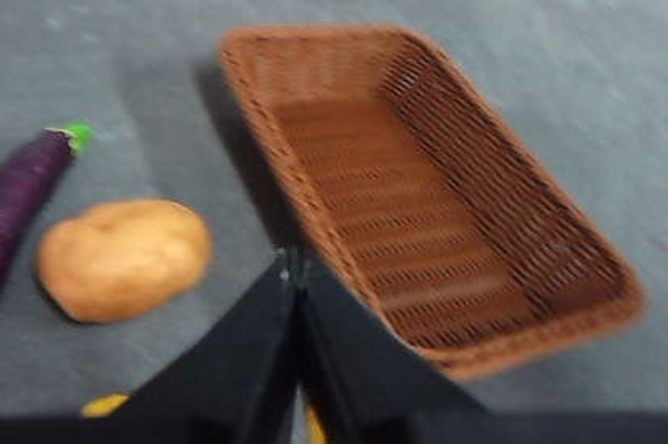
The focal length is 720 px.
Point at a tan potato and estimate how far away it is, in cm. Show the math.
Location: (112, 262)
Endpoints: (48, 292), (202, 220)
Size in the image = √((202 − 48)² + (292 − 220)²) = 170 px
Actual size ≈ 8.9 cm
Depth = focal length × actual size / size in the image = 720 × 8.9 / 170 = 37.7 cm
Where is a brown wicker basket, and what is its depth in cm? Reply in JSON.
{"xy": [421, 198], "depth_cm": 53.1}
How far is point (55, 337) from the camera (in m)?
0.377
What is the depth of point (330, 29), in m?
0.566
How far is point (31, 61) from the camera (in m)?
0.531
